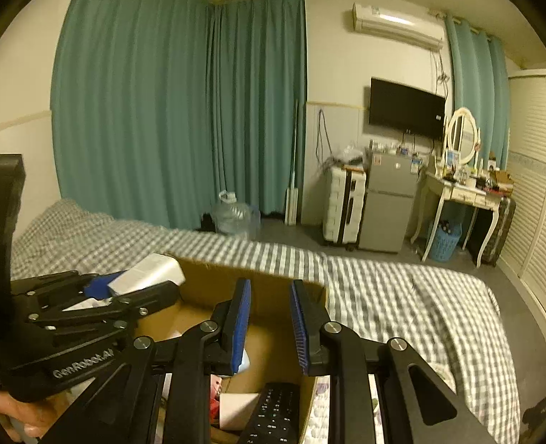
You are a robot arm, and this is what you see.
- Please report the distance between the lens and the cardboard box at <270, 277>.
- 23.9cm
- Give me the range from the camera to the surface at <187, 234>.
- 49.2cm
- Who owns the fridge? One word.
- Unknown
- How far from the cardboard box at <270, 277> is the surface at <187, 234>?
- 32.4cm
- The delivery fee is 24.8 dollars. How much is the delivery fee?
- The delivery fee is 24.8 dollars.
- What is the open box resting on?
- The open box is on the bed with the patterned cover.
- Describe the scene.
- A black gripper reaches toward an open cardboard box holding several items, set on a bed with a patterned cover. Behind it are long teal curtains, a small fridge, a wall-mounted TV and a white vanity table with an oval mirror. An air conditioner is mounted high on the wall.
